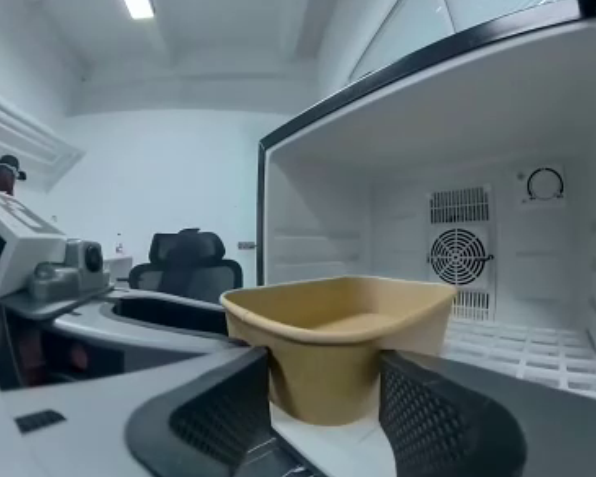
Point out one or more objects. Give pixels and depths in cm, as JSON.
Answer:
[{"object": "container", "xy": [337, 320], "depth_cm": 18.4}]

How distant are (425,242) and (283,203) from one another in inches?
8.99

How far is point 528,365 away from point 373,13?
6.370ft

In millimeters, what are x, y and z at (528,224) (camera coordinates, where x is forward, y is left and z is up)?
(235, -290, 17)

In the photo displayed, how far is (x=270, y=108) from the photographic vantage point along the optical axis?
2.577m

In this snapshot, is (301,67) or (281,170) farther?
(301,67)

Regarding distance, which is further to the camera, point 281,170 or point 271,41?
point 271,41

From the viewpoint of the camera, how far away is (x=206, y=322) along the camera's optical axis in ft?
0.575

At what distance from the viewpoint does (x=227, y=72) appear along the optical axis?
8.187ft

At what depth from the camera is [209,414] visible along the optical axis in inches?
2.33

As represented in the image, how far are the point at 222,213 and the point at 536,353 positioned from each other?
2.535 metres

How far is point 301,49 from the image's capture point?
256.7 centimetres

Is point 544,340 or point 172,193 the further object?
point 172,193

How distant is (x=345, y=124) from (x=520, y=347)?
0.972ft

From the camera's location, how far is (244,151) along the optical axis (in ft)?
8.257

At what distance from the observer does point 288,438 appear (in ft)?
0.998

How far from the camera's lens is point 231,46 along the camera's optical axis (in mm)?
2489

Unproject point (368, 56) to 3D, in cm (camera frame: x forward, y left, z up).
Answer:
(139.9, -44.9, 124.1)
